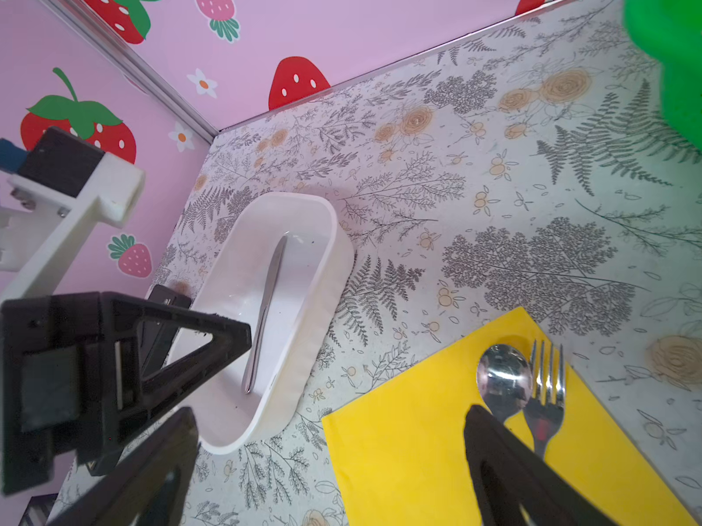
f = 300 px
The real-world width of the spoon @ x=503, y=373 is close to 3.8 centimeters.
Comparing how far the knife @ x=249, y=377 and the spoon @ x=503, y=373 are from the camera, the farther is the knife.
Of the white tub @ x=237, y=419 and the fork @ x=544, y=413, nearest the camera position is the fork.
